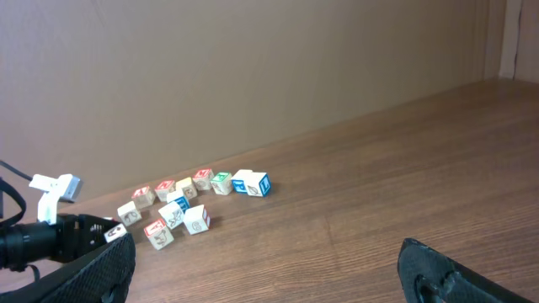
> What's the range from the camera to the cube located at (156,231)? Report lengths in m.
0.406m
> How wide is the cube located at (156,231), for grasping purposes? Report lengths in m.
0.030m
